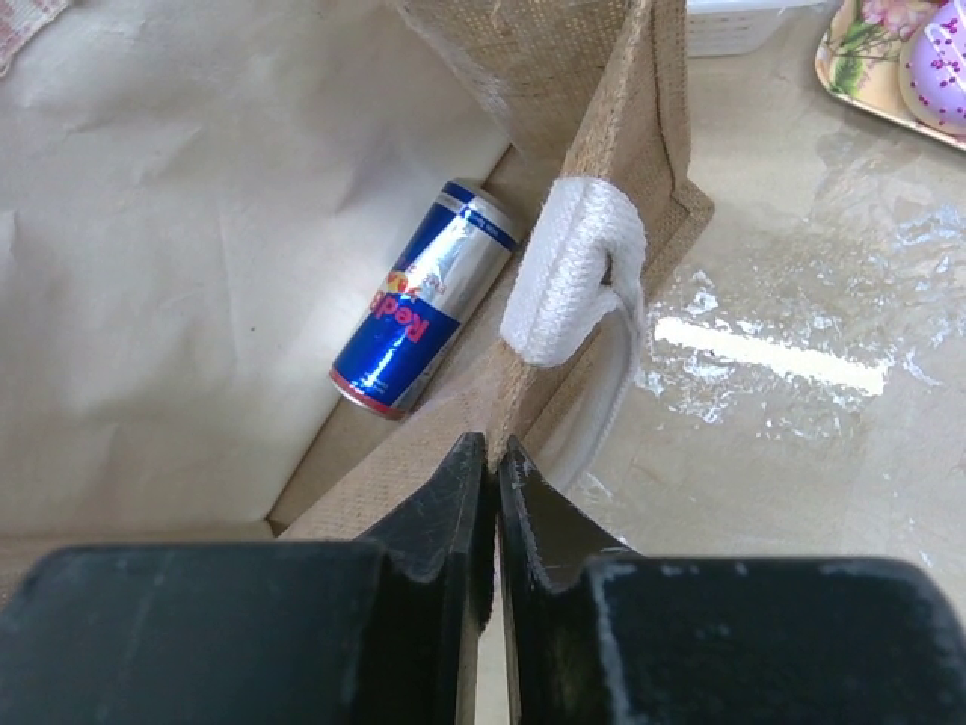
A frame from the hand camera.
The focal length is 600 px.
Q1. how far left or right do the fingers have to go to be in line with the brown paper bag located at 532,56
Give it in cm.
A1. Should be 1 cm right.

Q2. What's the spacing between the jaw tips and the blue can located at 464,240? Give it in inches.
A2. Around 8 in, I'd say.

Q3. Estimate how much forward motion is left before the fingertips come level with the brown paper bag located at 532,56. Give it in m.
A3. Roughly 0.08 m.

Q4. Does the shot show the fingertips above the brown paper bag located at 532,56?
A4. No.

